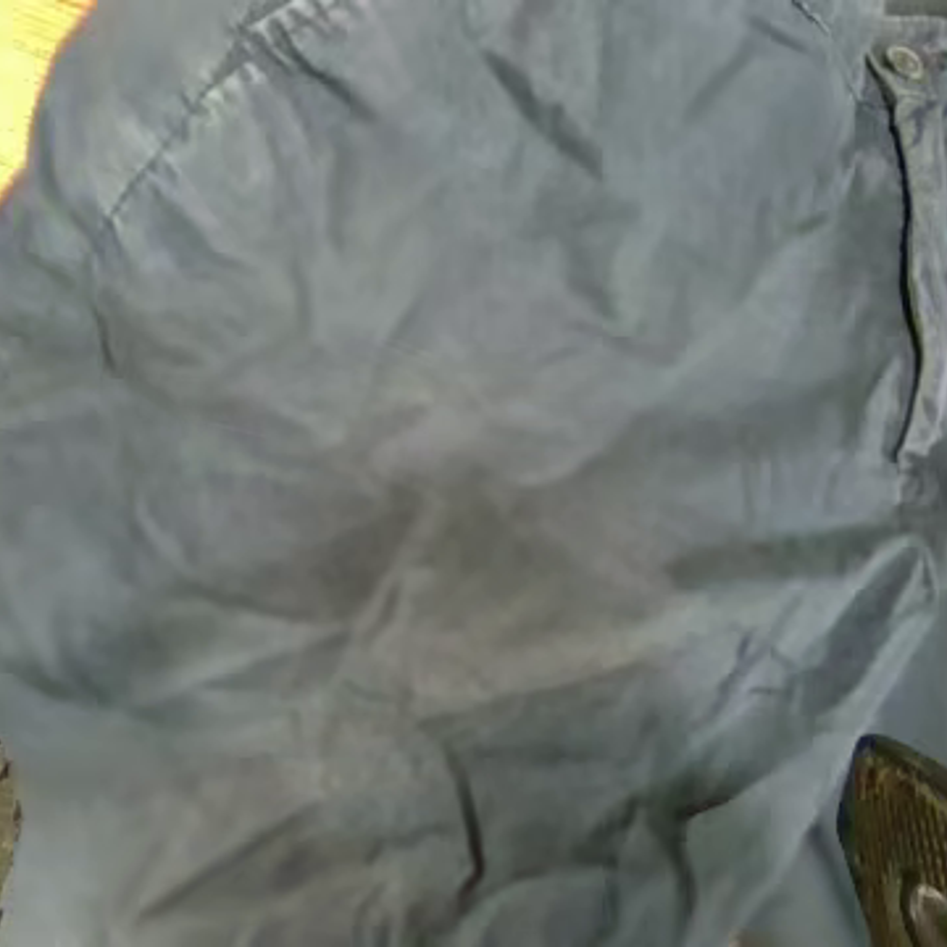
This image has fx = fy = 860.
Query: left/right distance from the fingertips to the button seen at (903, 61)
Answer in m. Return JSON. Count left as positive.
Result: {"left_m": -0.183}
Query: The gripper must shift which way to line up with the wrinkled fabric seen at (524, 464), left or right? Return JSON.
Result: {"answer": "right"}
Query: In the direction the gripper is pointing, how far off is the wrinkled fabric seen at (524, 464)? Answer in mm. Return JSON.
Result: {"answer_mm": 176}
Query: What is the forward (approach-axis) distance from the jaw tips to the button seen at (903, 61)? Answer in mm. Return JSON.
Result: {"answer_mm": 299}
